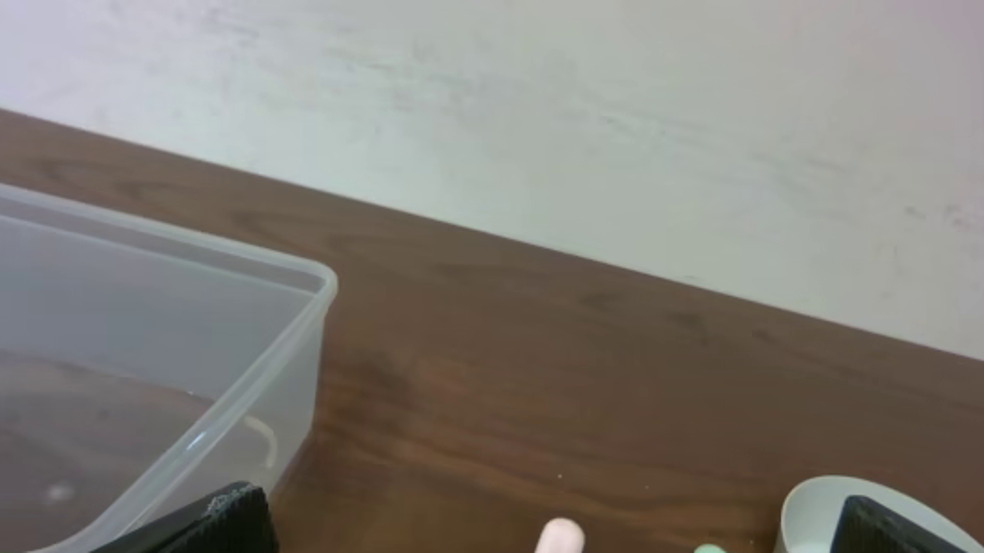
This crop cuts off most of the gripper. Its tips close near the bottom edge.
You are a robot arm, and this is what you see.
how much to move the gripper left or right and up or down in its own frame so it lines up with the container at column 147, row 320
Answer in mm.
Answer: left: 223 mm, down: 62 mm
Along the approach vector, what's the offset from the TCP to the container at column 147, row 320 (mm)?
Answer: approximately 224 mm
